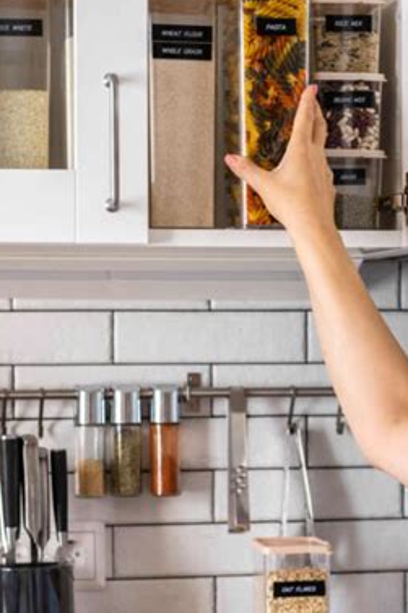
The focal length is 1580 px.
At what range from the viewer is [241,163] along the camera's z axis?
1.79 meters

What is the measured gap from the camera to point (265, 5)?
6.73ft

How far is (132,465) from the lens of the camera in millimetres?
2272

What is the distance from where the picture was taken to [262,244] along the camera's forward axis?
6.70ft

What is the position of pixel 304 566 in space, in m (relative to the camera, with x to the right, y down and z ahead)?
(0.14, 0.36, 2.16)

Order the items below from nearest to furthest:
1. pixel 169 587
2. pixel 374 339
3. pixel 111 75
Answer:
pixel 374 339, pixel 111 75, pixel 169 587

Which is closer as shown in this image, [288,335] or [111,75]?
[111,75]

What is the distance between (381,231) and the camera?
6.88 ft

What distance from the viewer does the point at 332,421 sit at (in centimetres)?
238

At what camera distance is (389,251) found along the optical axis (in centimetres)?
216

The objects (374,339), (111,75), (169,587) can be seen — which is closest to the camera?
(374,339)

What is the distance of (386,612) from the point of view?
2371 mm

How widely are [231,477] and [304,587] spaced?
24 centimetres

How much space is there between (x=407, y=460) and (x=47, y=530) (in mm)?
739

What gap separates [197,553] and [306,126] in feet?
2.68

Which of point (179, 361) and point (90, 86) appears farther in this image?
point (179, 361)

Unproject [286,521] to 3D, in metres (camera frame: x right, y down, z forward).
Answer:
(0.12, 0.32, 2.35)

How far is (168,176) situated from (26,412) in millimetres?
478

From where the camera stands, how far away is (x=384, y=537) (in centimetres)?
238

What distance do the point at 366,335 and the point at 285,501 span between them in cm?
76

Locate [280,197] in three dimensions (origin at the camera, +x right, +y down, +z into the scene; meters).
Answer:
(0.08, -0.12, 1.72)

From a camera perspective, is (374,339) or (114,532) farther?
(114,532)

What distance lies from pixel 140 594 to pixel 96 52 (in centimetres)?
81
